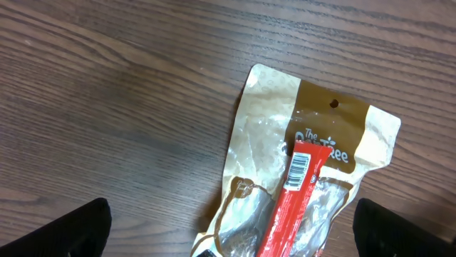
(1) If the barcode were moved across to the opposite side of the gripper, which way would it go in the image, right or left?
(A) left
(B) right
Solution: A
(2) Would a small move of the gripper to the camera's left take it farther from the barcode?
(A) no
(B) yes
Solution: B
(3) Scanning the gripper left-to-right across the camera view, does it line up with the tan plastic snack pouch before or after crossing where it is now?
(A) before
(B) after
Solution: B
